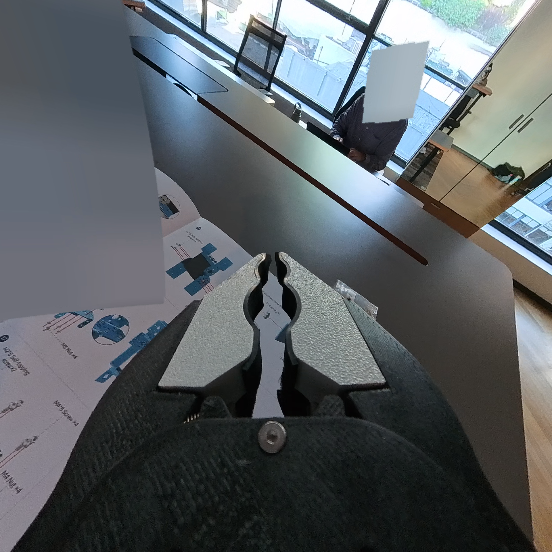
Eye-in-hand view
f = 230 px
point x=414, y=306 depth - 12.0 in
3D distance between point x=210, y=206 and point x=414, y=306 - 11.7 in
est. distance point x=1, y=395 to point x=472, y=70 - 142.9 in
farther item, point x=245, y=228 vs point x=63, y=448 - point x=245, y=228
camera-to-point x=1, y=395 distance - 5.6 in
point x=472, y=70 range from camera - 89.0 in
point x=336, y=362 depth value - 2.8 in
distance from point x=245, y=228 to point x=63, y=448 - 9.5 in
